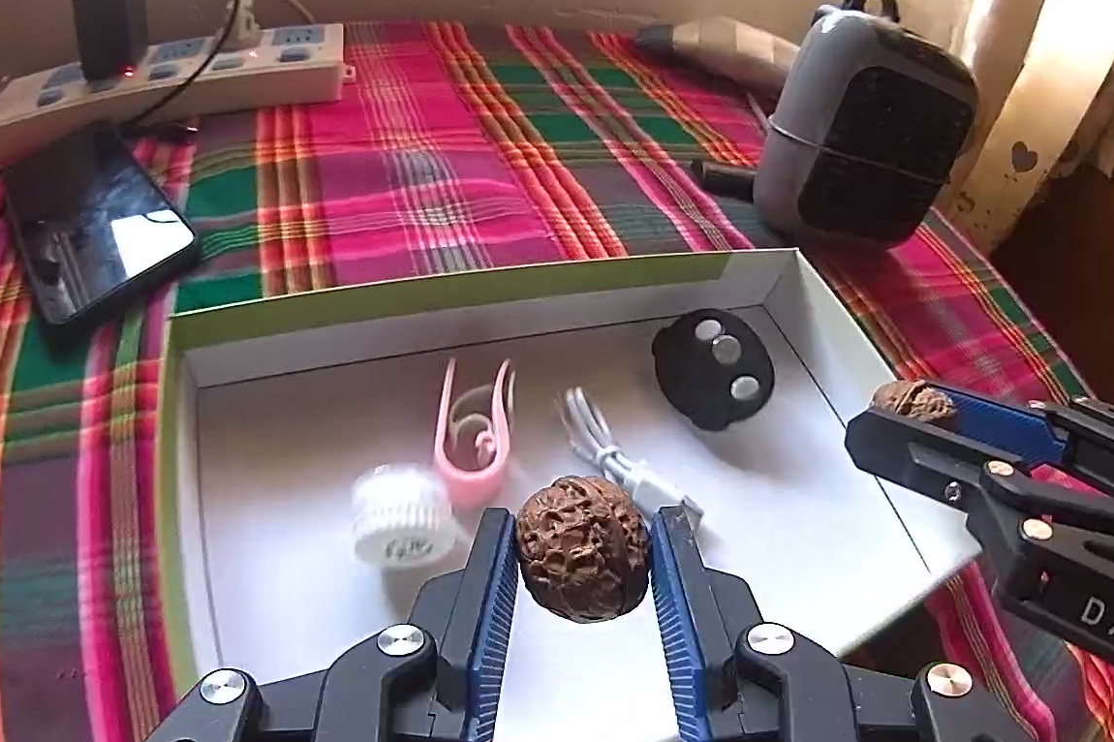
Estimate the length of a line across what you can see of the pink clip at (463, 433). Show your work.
True size ≈ 2.2 cm
Edges: (436, 432), (510, 436)
Apparent size = √((510 - 436)² + (436 - 432)²) = 74 px
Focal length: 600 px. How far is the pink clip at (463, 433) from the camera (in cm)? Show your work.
Depth = focal length × true size / apparent size = 600 × 2.2 / 74 = 17.8 cm
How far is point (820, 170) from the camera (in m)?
0.271
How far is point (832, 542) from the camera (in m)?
0.194
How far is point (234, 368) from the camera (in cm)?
16.9
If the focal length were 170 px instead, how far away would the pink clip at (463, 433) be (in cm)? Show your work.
Depth = focal length × true size / apparent size = 170 × 2.2 / 74 = 5.1 cm
